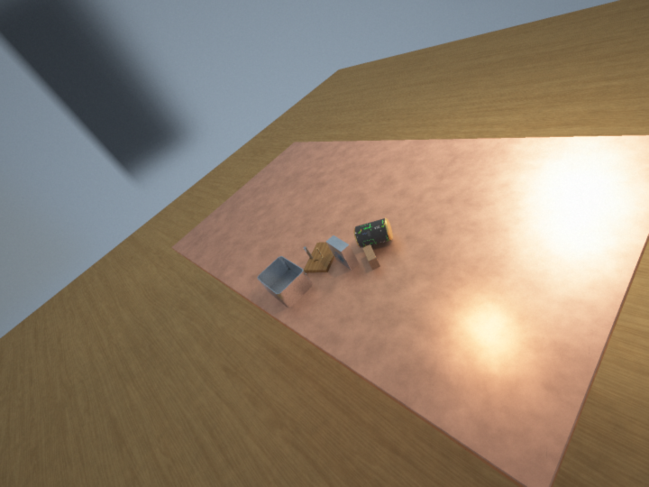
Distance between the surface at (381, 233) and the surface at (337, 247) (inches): 6 inches
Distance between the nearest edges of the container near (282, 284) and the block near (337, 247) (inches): 4 inches
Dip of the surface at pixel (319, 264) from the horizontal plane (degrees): 2°
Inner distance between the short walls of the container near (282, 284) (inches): 6 inches
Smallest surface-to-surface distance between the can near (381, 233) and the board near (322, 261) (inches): 3 inches
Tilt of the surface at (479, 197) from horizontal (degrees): 0°
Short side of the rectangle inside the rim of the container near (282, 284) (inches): 4 inches
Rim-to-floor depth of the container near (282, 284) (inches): 3 inches
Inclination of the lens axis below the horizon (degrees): 35°
